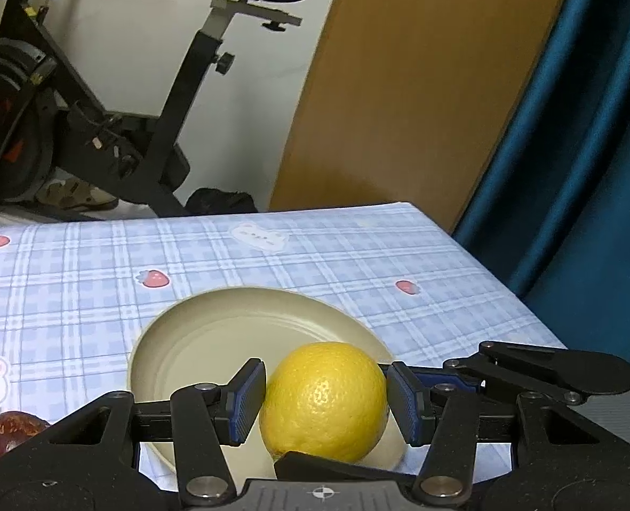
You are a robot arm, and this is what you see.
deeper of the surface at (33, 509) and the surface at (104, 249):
The surface at (104, 249).
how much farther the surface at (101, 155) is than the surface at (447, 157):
0.312 m.
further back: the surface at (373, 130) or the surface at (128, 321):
The surface at (373, 130).
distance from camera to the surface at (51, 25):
0.905 m.
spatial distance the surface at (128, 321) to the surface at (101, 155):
0.797 m.
